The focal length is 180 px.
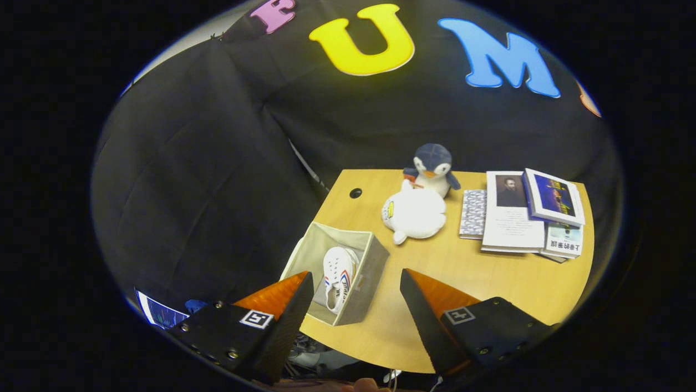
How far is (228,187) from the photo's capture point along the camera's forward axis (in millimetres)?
790

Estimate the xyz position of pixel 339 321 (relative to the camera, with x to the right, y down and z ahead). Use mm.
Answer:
(-19, 276, 272)

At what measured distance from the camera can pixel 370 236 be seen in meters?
0.375

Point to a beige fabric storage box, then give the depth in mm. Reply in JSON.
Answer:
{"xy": [367, 267], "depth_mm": 370}

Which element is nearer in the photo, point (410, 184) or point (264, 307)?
point (264, 307)

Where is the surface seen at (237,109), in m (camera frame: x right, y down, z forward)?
(-0.592, -0.534, 0.728)

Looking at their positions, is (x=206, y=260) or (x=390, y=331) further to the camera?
(x=206, y=260)

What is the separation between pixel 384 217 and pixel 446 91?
478mm

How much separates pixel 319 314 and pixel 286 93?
0.933 m

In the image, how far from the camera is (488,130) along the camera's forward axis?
1.306 ft

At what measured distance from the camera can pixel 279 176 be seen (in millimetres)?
1008

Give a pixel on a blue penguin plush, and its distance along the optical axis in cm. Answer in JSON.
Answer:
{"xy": [432, 167], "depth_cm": 41.7}

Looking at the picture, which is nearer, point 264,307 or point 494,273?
point 264,307

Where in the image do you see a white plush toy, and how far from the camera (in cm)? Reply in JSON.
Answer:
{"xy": [414, 215], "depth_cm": 44.2}

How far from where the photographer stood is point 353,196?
29.61 inches

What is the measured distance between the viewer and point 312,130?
0.828m

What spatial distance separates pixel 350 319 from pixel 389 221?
0.321 metres

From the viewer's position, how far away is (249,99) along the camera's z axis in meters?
0.750

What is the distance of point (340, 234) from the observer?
18.01 inches

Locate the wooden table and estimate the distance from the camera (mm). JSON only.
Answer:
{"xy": [494, 273], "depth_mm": 310}

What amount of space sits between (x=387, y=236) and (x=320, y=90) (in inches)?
26.00
